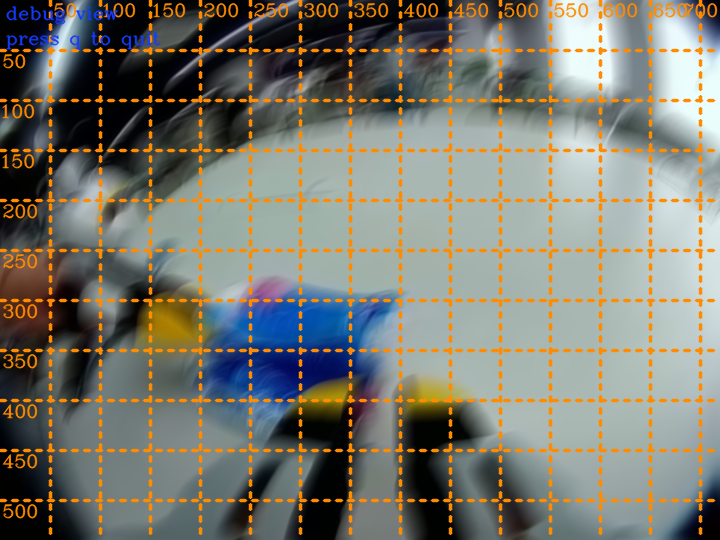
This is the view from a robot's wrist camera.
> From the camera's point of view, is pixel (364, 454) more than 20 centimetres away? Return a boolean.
false
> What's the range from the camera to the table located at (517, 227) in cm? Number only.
21.7
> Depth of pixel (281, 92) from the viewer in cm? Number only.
287.8
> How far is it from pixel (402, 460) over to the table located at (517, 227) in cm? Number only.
22.6
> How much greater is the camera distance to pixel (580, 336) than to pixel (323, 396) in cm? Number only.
3.2
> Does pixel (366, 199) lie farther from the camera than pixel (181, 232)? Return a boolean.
false
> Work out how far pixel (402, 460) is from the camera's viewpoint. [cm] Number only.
10.4
